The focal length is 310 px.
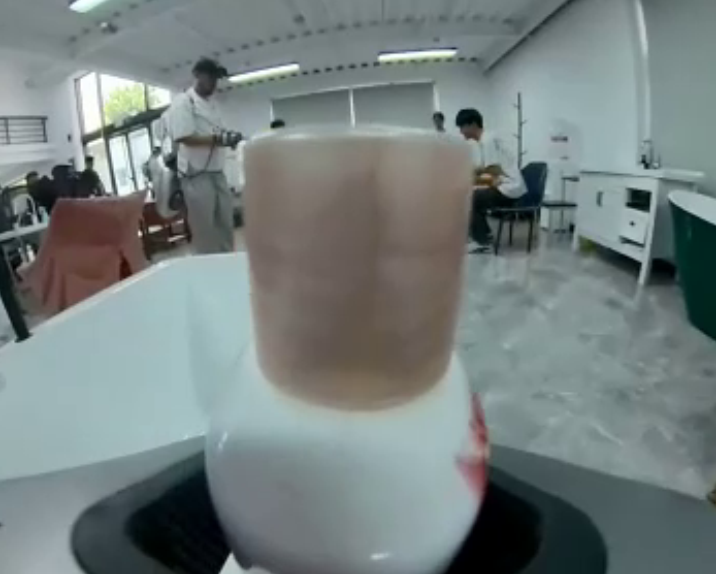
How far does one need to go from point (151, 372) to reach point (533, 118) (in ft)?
16.460

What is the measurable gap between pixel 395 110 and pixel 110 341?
530.7 centimetres

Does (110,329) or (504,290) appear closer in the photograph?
(110,329)

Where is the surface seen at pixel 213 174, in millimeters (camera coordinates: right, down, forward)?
(-1006, -795, 1986)

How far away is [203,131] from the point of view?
185.3 centimetres

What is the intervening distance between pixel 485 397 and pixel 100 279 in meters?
1.810

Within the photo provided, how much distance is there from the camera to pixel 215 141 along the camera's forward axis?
6.181 feet

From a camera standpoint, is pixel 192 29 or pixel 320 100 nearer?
pixel 192 29

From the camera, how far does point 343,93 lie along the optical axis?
15.653ft

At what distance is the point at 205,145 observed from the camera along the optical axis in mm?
1868

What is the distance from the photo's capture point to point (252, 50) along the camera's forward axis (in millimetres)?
3966

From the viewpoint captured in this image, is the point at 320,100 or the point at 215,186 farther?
the point at 320,100

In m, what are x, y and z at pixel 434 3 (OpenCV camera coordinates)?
(1.005, -3.525, 3.063)

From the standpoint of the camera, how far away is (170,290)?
2.902 feet

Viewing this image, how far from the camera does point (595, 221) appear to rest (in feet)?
7.735

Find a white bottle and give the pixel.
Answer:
[343, 467]

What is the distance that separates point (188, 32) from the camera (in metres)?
2.982

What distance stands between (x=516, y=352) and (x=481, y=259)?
145.0 centimetres
